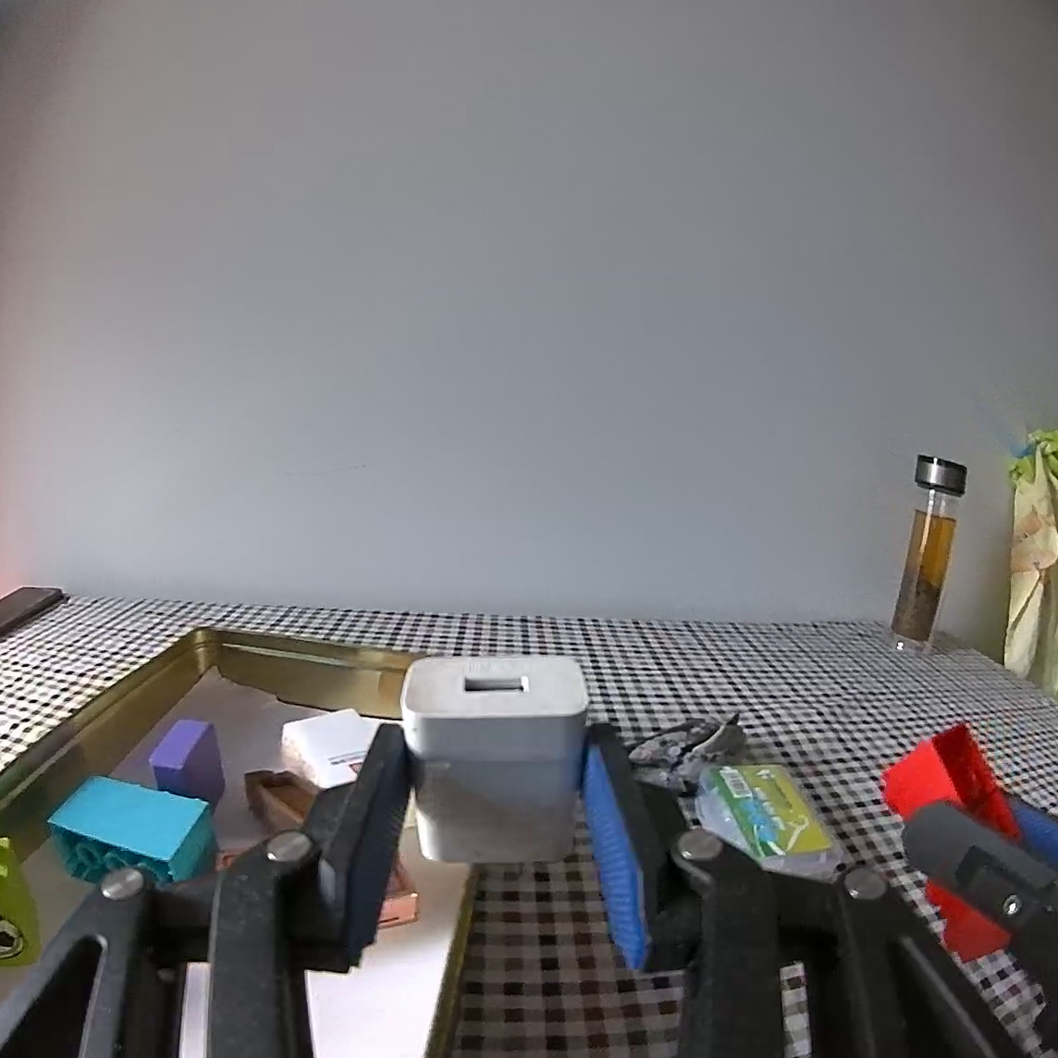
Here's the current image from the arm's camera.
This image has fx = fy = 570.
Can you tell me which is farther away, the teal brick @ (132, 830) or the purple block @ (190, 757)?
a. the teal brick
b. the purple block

b

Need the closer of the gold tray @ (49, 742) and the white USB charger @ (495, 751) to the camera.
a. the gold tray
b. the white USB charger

b

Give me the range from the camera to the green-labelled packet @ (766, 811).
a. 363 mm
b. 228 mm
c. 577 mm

b

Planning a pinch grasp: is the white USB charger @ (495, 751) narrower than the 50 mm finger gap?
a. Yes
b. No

a

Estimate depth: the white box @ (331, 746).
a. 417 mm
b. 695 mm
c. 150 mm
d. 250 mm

d

